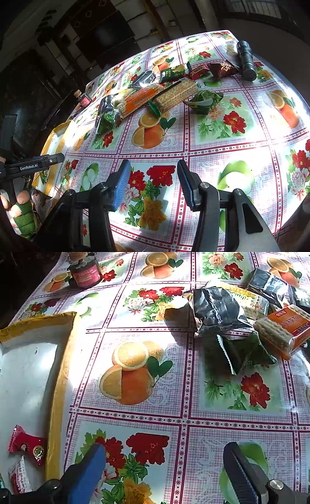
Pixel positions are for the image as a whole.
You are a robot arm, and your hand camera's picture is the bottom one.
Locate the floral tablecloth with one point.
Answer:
[228, 440]

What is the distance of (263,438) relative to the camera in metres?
0.164

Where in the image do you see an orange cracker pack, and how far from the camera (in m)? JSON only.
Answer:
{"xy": [289, 326], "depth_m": 0.198}

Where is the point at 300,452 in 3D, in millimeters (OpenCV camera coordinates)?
(152, 74, 148)

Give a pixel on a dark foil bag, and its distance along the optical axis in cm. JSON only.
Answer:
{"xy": [216, 310], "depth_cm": 21.8}

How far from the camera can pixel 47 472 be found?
0.459ft

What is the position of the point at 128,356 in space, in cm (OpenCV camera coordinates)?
(-3.3, -2.7, 23.8)

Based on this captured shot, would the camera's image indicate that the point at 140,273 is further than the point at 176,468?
Yes

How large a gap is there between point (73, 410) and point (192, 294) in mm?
210

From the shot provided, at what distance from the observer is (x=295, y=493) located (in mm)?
56

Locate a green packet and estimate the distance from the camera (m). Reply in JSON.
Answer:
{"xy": [241, 352], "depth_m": 0.189}

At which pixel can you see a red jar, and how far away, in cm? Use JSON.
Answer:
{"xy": [86, 273], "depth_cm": 31.6}

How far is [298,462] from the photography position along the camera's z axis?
14.3cm

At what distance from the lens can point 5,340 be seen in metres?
0.263

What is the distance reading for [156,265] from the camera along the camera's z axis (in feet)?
1.123

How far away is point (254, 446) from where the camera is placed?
16.2 cm

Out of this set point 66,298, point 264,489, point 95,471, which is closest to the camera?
point 264,489

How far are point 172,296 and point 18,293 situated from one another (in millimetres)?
1606

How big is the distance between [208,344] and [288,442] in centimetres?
14.8

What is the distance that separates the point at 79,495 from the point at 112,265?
427mm

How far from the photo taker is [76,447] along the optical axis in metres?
0.185

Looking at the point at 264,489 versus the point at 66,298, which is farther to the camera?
the point at 66,298

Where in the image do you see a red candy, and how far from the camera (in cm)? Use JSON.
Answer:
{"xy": [27, 444], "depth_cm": 17.1}
